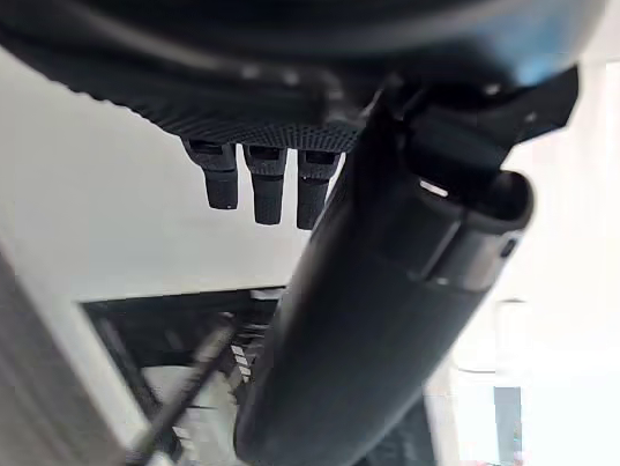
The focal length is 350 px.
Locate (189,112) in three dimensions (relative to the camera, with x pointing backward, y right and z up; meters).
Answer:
(-0.070, -0.024, 0.024)

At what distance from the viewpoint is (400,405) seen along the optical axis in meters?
0.077

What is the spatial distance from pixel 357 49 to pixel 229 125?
35mm

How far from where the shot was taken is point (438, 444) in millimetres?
538

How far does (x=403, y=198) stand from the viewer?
57mm

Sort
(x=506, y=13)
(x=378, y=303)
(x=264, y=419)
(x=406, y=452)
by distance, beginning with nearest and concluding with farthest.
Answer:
(x=506, y=13) → (x=378, y=303) → (x=264, y=419) → (x=406, y=452)

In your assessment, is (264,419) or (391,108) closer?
(391,108)

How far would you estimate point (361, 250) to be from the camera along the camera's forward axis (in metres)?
0.063

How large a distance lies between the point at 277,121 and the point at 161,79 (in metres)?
0.021

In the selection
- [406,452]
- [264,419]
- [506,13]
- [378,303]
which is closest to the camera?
[506,13]

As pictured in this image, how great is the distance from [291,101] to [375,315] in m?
0.041

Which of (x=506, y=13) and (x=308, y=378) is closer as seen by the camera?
(x=506, y=13)

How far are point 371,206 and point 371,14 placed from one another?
2.9 centimetres

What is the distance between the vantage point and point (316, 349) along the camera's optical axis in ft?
0.242

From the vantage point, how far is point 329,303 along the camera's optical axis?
2.75 inches

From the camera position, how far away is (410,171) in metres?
0.058

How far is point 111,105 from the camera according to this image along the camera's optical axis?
0.561m

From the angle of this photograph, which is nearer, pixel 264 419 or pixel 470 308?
pixel 470 308

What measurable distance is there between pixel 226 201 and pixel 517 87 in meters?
0.132

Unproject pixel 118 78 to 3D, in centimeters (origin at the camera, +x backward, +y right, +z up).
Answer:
(-5.9, -3.1, 2.5)

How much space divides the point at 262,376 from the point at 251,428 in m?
0.017

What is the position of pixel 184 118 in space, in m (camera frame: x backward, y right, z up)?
(-0.073, -0.026, 0.024)

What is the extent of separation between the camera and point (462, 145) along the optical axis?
0.057 metres
